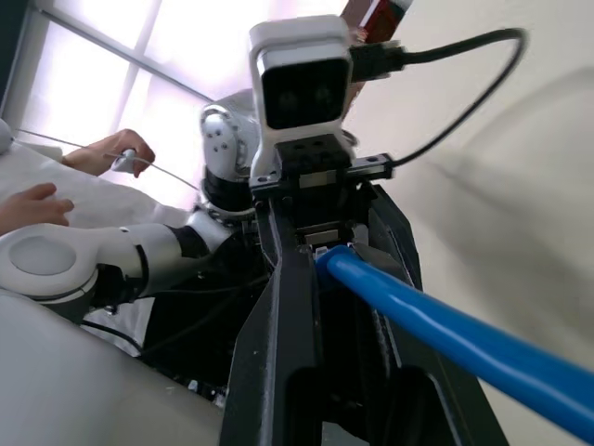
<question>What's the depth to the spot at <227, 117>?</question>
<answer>11.3 inches</answer>
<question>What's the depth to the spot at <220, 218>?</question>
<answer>14.4 inches</answer>
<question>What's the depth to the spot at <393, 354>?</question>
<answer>2.4 inches</answer>
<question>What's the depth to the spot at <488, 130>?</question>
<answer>11.6 inches</answer>
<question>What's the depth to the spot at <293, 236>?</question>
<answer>6.1 inches</answer>
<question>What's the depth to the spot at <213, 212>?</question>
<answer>14.3 inches</answer>
